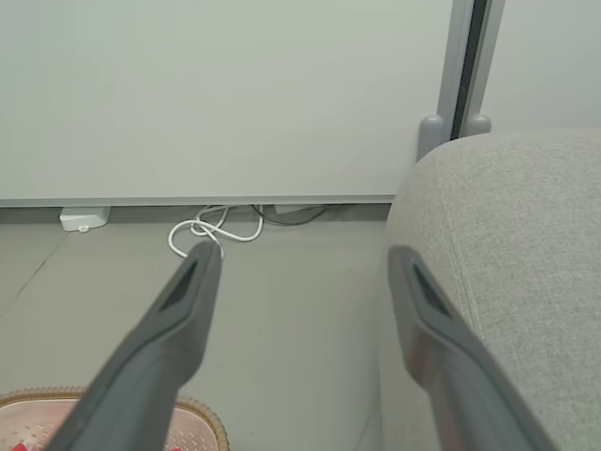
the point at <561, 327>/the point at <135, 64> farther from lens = the point at <135, 64>
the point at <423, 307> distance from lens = 8 cm
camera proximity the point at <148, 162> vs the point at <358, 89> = the point at <358, 89>
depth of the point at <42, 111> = 75 cm
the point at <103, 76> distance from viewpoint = 70 cm
